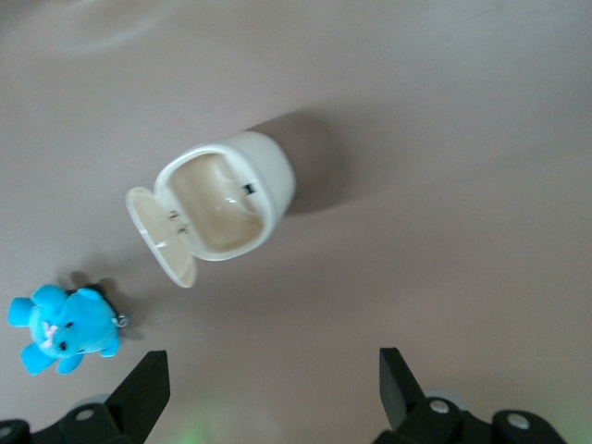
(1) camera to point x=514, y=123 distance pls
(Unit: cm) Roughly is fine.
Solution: 41
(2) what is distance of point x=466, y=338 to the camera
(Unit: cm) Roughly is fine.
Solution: 54
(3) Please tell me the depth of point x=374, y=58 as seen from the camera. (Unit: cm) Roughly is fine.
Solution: 42
